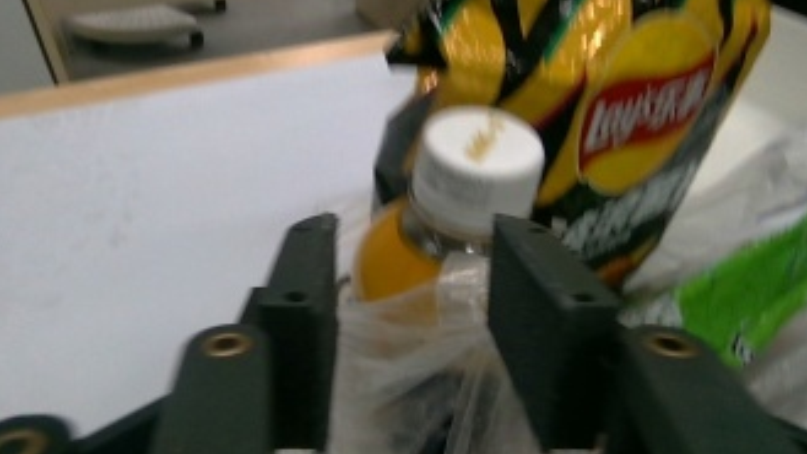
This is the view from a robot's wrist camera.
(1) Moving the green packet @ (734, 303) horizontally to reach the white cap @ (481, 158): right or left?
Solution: left
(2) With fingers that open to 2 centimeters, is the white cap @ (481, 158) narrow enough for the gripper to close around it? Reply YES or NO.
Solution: NO
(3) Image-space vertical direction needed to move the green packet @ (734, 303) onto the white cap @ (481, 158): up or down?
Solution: up
